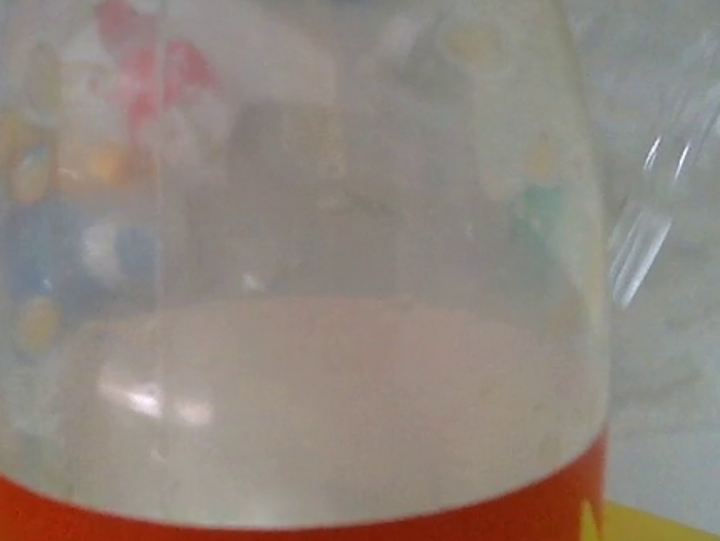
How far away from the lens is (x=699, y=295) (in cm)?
29.3

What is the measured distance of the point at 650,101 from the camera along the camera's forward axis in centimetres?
30.8

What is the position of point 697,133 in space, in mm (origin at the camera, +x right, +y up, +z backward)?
(150, 62, -312)

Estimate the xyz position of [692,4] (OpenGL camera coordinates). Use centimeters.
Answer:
(16.1, 13.0, -33.9)

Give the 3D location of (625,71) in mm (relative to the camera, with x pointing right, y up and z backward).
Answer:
(126, 95, -329)

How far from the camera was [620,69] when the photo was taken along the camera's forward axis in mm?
331

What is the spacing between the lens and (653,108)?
303mm

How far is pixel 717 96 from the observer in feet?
1.029

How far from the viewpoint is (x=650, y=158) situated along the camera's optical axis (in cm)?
27.5

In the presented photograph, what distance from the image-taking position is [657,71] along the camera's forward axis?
0.327 meters

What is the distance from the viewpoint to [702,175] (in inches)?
12.21

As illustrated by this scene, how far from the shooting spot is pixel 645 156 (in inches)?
10.90
